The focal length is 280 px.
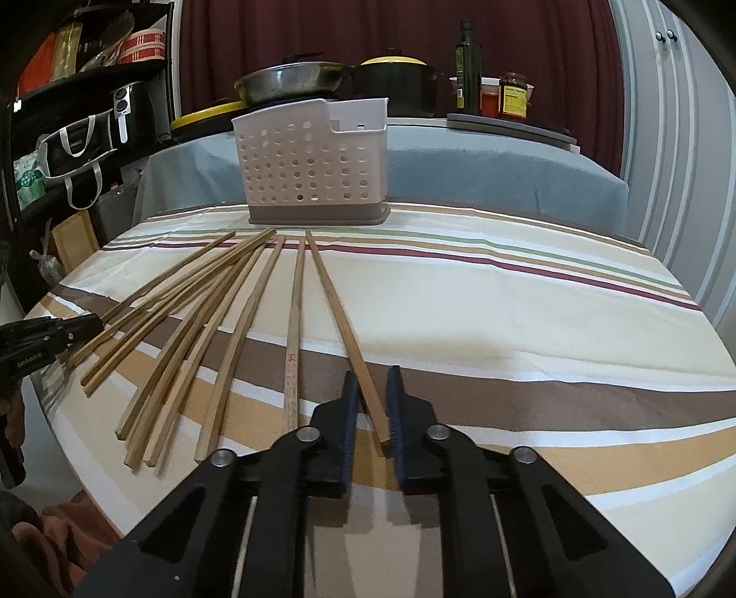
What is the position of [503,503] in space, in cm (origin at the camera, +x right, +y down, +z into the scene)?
(3.8, 5.5, 6.1)

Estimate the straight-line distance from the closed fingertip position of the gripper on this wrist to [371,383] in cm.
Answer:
0.3

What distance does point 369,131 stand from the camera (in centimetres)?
24.3

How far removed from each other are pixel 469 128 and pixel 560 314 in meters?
0.480

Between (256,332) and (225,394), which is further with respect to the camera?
(256,332)

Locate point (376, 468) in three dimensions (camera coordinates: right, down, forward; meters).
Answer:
(0.002, 0.063, 0.101)

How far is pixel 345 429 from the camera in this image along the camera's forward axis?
85 mm

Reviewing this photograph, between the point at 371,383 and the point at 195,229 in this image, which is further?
the point at 195,229

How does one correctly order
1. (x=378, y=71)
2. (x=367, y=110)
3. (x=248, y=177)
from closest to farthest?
1. (x=367, y=110)
2. (x=248, y=177)
3. (x=378, y=71)

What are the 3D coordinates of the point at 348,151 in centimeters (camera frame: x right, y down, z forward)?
(-2.4, -16.5, 26.0)

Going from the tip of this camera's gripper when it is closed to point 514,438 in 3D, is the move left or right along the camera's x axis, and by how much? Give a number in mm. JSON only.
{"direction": "right", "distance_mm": 62}

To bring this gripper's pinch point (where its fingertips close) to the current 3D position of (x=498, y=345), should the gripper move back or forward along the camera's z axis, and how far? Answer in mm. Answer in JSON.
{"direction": "forward", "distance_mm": 22}

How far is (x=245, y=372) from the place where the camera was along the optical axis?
14.2 cm

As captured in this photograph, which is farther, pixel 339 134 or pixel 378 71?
pixel 378 71

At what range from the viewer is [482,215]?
33.0 cm

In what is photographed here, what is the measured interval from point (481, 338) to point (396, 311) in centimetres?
5.6

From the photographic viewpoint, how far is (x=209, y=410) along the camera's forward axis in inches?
4.63

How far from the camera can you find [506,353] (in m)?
0.146

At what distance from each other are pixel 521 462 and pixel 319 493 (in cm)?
5.7

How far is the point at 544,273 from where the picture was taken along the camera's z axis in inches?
8.48

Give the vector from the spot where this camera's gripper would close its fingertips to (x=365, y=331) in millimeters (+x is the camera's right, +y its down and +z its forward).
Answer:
(-5, -24, 37)

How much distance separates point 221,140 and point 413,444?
2.669 feet

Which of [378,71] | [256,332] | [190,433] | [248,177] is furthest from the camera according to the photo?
[378,71]

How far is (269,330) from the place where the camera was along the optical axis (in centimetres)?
17.0

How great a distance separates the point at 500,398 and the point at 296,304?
0.449ft

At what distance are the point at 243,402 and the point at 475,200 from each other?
488 millimetres

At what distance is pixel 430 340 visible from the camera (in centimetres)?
15.8
